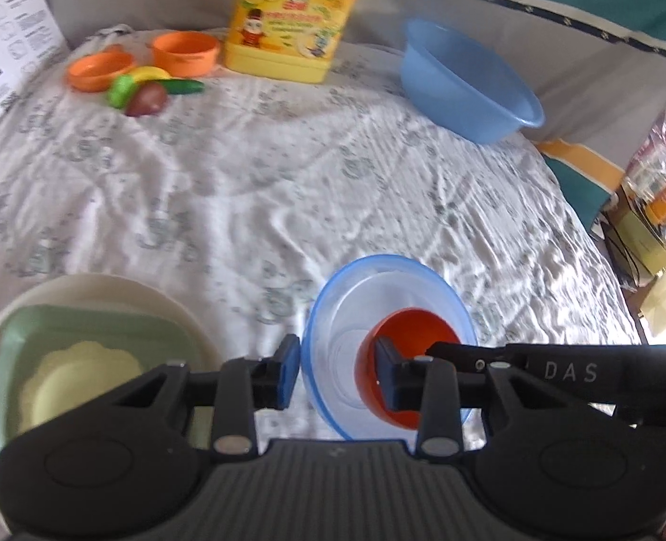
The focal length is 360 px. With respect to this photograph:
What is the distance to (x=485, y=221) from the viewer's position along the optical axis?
386 mm

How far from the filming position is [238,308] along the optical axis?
0.23 meters

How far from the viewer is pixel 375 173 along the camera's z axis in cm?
37.4

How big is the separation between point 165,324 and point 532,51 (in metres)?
0.76

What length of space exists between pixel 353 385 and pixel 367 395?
0.01 m

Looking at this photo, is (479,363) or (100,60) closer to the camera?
(479,363)

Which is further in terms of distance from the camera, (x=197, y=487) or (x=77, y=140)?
(x=77, y=140)

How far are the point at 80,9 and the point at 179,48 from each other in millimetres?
279

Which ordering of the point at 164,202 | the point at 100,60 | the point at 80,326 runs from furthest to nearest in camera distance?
1. the point at 100,60
2. the point at 164,202
3. the point at 80,326

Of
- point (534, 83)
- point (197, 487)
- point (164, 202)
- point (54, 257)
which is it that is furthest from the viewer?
point (534, 83)

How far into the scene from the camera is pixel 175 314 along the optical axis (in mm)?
198

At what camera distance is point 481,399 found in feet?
0.30

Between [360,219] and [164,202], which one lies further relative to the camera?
[360,219]

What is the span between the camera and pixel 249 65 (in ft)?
1.35

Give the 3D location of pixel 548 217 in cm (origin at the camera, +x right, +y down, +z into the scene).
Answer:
(32.4, -7.7, 45.4)

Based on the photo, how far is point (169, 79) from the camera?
34.2cm

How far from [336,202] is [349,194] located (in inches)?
0.87

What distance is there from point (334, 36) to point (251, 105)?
0.15 metres

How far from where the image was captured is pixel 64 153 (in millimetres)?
257

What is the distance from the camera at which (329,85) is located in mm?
456

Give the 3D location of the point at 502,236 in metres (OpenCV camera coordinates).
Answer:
(0.201, -0.039, 0.383)

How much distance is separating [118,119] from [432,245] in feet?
1.16

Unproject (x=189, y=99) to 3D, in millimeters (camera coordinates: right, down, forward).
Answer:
(-167, -196, 350)
